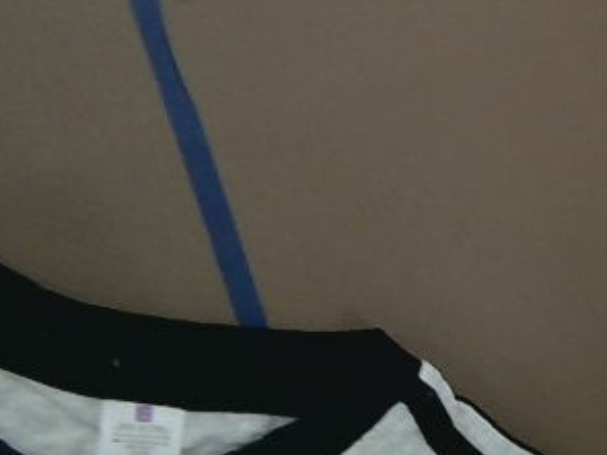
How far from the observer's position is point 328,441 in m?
0.327

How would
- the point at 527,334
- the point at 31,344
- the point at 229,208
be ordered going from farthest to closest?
1. the point at 527,334
2. the point at 229,208
3. the point at 31,344

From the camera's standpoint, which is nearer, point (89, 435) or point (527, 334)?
point (89, 435)

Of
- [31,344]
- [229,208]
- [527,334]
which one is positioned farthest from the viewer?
[527,334]

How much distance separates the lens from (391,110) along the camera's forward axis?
34.3cm

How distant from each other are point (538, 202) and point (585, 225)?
0.023 meters

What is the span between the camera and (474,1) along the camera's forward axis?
0.352 meters

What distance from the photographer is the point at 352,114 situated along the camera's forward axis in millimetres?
338

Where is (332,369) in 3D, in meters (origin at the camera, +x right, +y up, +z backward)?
(0.010, -0.049, -0.329)

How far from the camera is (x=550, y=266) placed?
35.9 cm

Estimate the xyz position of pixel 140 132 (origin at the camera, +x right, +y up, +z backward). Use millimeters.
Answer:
(-52, 31, -319)

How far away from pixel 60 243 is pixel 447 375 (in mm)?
143

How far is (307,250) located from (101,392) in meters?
0.082

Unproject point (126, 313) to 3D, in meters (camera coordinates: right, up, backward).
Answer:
(-0.056, -0.028, -0.314)

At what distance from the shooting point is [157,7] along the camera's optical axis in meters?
0.321

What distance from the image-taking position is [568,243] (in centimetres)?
36.1

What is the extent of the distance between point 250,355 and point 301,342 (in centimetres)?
1.8

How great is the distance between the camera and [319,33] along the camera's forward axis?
33.6 centimetres

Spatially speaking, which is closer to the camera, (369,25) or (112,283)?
(112,283)

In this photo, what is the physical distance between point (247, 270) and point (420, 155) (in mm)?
76

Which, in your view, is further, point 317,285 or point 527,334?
point 527,334

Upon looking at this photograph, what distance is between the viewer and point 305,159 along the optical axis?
0.333 meters

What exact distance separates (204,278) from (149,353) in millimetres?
30
